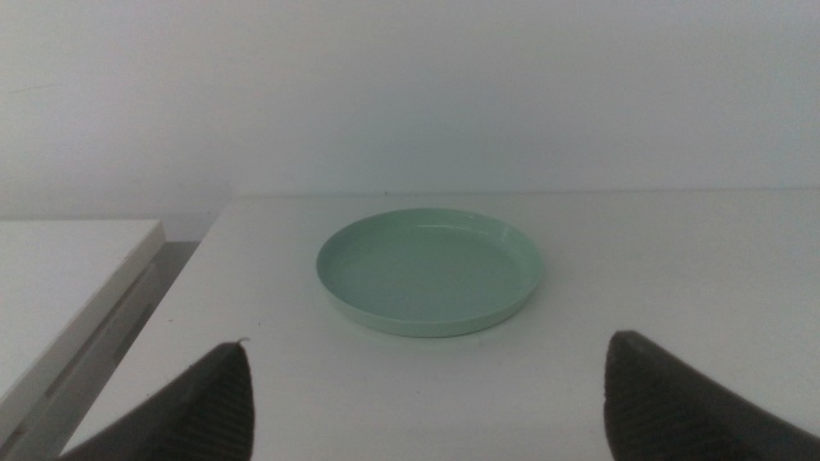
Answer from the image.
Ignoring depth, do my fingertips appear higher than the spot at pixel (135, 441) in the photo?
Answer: Yes.
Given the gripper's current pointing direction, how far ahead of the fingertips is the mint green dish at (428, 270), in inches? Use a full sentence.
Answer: In the pointing direction, the distance still to close between the jaws and the mint green dish is 13.2 inches.
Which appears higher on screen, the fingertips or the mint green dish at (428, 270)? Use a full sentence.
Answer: In the frame, the mint green dish at (428, 270) appears higher than the fingertips.
